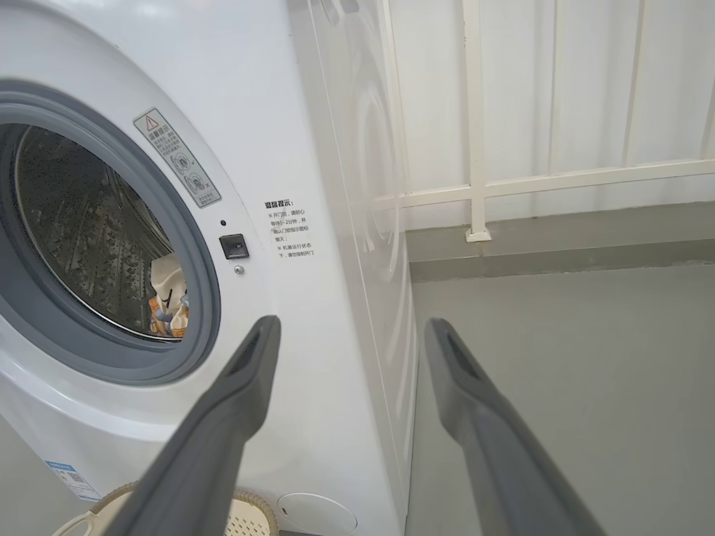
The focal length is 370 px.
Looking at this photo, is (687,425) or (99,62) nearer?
(99,62)

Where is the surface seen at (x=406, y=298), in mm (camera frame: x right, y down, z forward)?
(83, 52, 628)

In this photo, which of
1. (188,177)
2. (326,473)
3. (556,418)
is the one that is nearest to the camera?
(188,177)

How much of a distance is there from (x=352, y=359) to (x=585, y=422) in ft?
1.63

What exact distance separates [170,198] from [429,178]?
836mm

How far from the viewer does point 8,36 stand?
244 mm

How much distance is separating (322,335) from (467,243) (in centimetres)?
83.9

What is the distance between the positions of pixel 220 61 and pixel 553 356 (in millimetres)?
771

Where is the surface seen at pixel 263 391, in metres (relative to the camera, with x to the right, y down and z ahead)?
(-0.022, 0.029, 0.084)

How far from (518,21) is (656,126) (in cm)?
43.3

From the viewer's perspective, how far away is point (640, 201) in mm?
1056

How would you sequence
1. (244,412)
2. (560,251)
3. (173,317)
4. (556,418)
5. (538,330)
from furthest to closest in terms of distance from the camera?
(560,251), (538,330), (556,418), (173,317), (244,412)

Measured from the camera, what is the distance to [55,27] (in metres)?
0.24

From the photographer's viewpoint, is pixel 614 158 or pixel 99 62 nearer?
pixel 99 62

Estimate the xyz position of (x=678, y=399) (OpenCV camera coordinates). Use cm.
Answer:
(52.8, 21.7, 60.6)

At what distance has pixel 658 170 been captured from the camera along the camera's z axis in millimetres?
920

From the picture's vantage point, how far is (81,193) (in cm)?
57.4

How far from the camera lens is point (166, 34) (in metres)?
0.22

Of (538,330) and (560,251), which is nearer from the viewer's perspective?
(538,330)

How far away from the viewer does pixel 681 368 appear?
25.93 inches

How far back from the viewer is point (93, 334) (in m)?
0.46

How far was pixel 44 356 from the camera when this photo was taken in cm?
43.0

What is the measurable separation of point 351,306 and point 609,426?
54.2cm
